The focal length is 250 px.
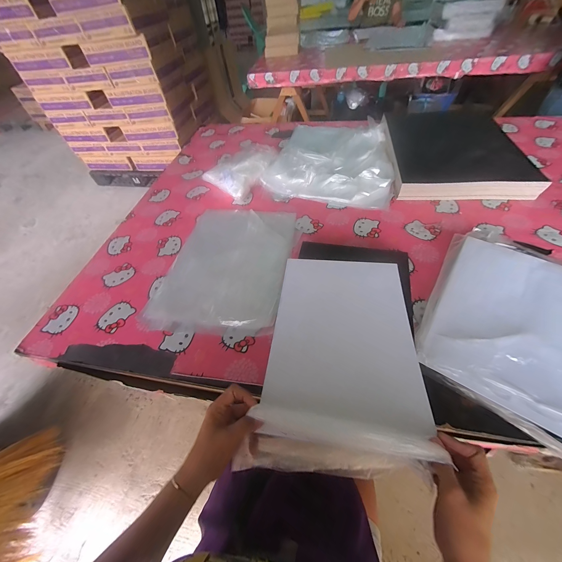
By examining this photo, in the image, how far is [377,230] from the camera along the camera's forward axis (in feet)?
2.369

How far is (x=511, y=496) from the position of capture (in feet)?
3.539

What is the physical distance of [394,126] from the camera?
100.3cm

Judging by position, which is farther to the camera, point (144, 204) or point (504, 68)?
point (504, 68)

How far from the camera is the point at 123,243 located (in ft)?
2.601

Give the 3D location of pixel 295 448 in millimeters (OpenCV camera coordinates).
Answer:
(20, 232, 348)

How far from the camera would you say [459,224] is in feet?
2.313

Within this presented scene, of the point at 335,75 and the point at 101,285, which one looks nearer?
the point at 101,285

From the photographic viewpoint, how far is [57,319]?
0.636 meters

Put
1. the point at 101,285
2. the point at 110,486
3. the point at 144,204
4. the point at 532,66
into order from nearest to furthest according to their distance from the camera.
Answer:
the point at 101,285 < the point at 144,204 < the point at 110,486 < the point at 532,66

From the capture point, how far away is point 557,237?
647 mm

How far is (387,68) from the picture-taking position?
1.792 meters

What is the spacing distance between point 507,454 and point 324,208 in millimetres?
1388

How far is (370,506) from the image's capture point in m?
0.548

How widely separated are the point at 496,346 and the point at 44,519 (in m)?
1.889

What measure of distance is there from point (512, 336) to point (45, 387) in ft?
7.213

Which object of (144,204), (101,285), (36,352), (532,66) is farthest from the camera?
(532,66)

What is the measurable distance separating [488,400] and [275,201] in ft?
2.427

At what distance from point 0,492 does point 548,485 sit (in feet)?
7.192

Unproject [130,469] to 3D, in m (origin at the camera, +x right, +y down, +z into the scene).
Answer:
(-0.726, 0.908, 1.205)

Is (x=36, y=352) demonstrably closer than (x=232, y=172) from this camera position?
Yes

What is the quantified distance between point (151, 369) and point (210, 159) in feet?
3.016

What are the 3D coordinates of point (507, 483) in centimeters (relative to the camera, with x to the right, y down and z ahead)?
(99.6, 89.0, 109.9)
